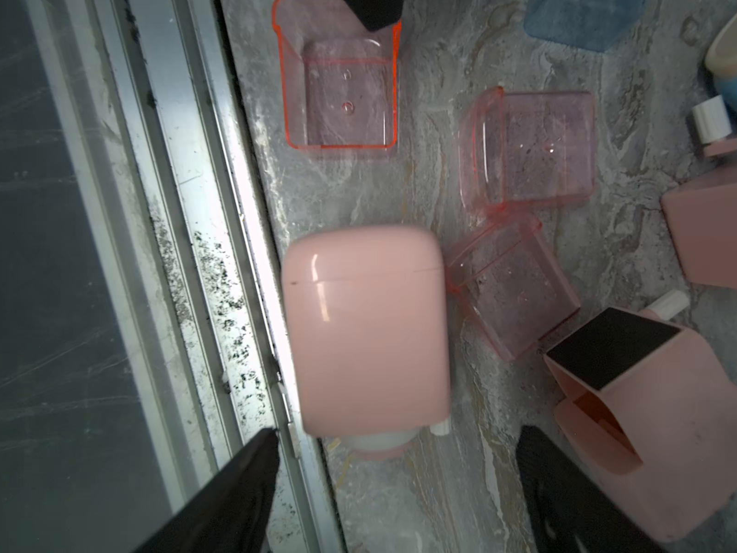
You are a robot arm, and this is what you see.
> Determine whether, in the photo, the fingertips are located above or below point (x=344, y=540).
In the photo, the fingertips are above point (x=344, y=540).
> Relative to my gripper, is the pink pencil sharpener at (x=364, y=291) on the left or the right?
The answer is left.
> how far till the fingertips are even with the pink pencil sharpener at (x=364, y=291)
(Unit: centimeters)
About 2.8 cm along the axis.
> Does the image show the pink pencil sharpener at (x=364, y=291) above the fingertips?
Yes.
